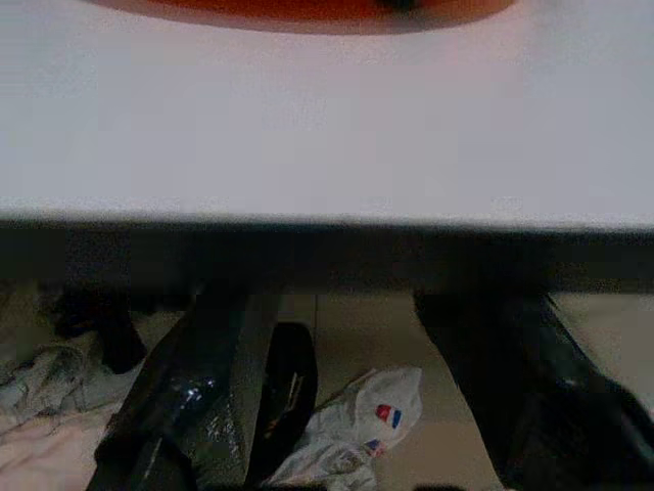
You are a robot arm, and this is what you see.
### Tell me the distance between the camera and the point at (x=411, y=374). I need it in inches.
Approx. 32.1 inches

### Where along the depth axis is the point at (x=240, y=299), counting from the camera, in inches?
Approx. 2.8 inches

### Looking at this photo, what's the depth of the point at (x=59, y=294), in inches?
Approx. 24.4 inches

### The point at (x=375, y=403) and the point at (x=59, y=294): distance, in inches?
Approx. 22.0 inches

